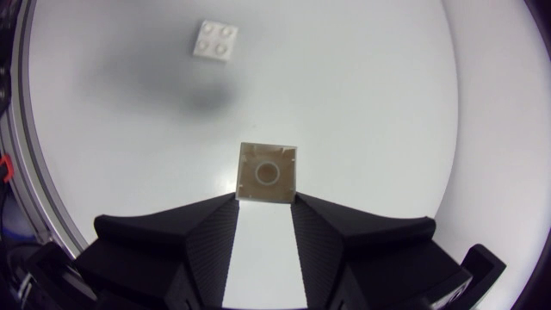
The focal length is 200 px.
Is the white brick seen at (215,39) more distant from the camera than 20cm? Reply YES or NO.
NO.
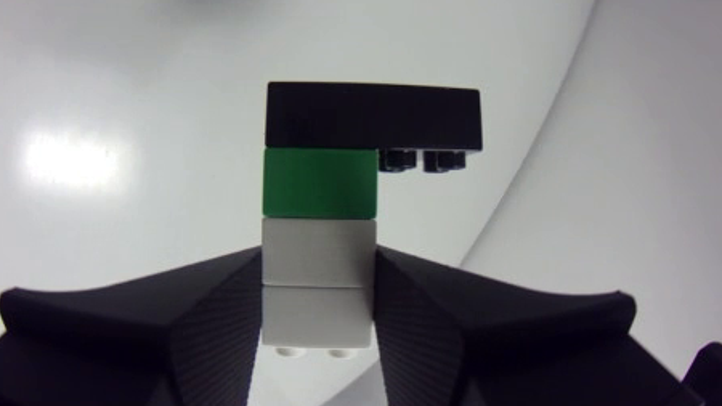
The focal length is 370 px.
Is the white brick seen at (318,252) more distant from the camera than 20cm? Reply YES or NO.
NO.
